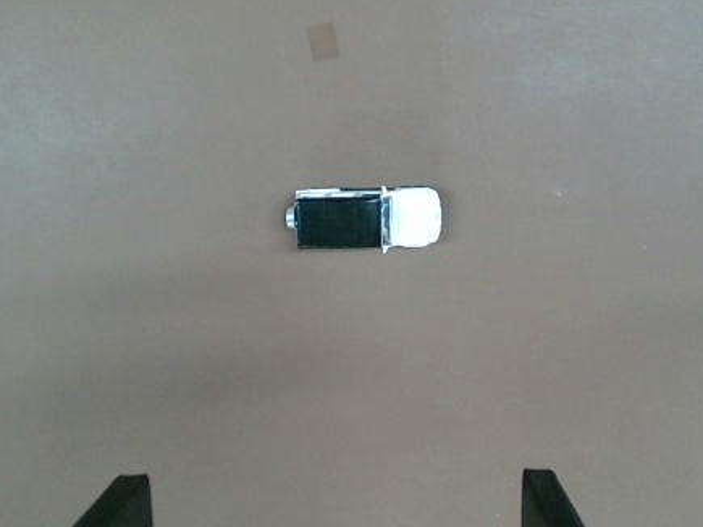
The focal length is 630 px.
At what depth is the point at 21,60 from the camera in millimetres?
563

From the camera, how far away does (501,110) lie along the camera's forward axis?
54.2 centimetres

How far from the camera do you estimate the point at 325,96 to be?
1.807 ft

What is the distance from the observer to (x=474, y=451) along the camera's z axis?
0.60 metres

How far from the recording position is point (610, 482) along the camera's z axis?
60.1cm

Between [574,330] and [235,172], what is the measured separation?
34.4 centimetres

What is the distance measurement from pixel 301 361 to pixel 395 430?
0.370 ft

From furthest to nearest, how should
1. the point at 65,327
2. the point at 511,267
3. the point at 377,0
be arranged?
the point at 65,327 → the point at 511,267 → the point at 377,0

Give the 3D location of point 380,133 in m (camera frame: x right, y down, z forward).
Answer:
(0.026, -0.116, 0.554)

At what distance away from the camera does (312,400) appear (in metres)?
0.61

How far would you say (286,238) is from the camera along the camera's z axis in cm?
57.8

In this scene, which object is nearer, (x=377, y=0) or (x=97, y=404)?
(x=377, y=0)

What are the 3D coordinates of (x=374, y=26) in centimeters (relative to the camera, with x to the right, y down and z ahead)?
(2.0, -20.5, 53.6)

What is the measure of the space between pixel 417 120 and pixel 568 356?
26.0cm

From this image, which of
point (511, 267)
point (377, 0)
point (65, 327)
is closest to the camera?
point (377, 0)

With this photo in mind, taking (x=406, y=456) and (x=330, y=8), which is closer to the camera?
(x=330, y=8)

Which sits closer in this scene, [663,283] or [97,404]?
[663,283]

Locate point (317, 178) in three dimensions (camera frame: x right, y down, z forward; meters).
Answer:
(-0.030, -0.077, 0.566)

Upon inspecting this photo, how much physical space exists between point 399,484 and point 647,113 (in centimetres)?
41.5

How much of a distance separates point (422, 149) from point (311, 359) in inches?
8.73

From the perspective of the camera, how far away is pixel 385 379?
1.958ft

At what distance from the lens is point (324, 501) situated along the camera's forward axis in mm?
625

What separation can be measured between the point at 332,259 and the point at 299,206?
6.5 cm
